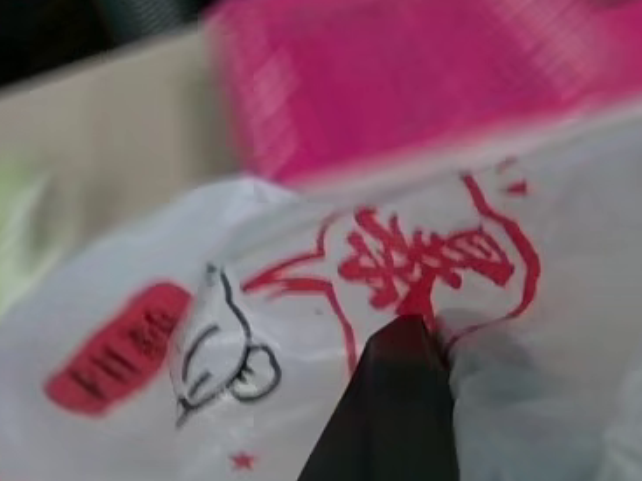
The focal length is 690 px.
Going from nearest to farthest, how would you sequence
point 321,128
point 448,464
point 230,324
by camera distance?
point 448,464 < point 230,324 < point 321,128

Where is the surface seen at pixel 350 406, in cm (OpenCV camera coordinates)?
(0.3, 1.9, 7.6)

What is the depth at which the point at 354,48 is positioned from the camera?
1.046 feet

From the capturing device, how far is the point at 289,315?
122 mm

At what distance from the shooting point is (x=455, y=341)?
0.092 meters

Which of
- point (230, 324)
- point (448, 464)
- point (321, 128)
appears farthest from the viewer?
point (321, 128)

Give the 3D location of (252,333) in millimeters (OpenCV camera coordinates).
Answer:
(-12, 17, 123)

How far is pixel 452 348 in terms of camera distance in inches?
3.42

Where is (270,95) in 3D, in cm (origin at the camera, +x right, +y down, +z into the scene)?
(-2.2, -6.3, 30.6)

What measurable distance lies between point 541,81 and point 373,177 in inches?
3.22

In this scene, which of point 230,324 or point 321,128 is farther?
point 321,128

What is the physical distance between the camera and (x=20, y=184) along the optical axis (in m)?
0.324

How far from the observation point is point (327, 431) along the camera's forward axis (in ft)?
0.242

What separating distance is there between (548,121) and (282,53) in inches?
4.99

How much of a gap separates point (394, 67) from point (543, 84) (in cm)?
6.4

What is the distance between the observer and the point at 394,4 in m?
0.337

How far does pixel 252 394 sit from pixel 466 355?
0.048 meters

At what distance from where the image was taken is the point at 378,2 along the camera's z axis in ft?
1.118

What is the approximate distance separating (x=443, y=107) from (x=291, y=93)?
0.220 ft

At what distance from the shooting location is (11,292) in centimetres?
28.8

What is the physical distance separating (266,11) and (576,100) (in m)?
0.160

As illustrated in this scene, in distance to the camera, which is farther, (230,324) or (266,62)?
(266,62)
